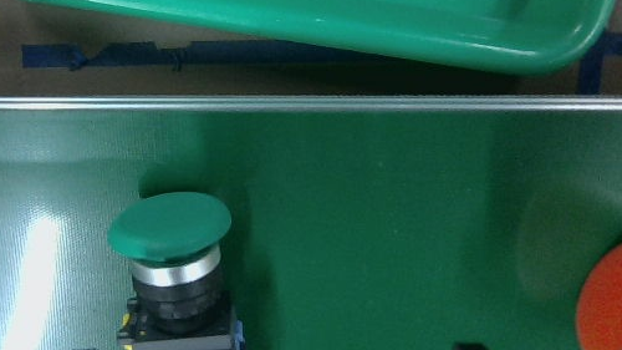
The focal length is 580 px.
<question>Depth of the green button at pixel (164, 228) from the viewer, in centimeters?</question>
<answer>17.9 centimeters</answer>
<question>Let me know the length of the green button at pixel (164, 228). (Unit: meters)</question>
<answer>0.039 meters</answer>
